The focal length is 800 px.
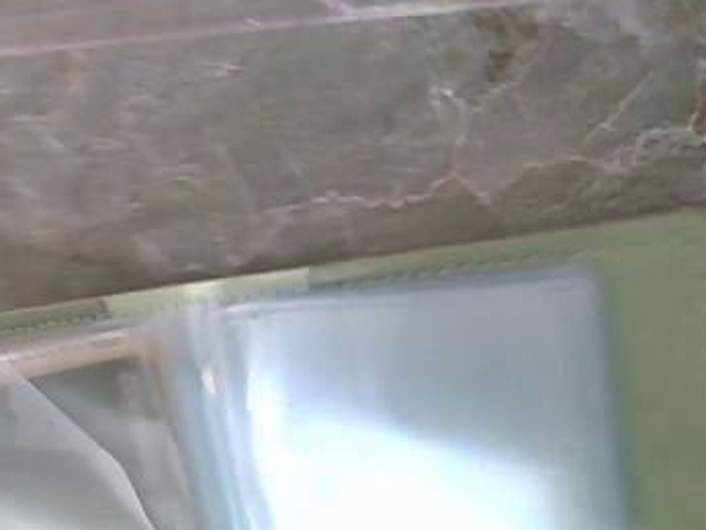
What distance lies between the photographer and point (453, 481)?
0.388 feet

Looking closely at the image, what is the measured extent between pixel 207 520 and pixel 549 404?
2.41 inches

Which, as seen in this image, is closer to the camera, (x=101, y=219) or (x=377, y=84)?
(x=377, y=84)

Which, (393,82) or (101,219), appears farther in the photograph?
(101,219)

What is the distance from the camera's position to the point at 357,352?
0.122m

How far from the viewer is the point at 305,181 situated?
124 millimetres

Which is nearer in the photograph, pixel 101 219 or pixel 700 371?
pixel 700 371

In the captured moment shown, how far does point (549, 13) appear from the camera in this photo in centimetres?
10.7

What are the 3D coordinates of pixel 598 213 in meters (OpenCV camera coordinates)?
(0.032, -0.007, 0.107)

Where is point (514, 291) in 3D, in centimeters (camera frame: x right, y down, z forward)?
(2.2, 0.4, 11.2)

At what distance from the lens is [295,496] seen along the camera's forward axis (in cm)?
12.8

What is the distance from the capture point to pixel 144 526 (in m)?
0.133

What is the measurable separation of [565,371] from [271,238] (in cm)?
5.0

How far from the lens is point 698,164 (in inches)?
4.01

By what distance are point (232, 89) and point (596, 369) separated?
0.226ft

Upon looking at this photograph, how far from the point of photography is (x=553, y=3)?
0.348ft

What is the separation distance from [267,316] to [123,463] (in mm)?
35

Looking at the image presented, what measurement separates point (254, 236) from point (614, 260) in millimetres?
55

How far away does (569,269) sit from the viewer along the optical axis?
0.109 meters

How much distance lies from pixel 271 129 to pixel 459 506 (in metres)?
0.064

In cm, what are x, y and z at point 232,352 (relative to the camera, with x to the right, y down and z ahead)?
(-2.0, 1.5, 13.0)
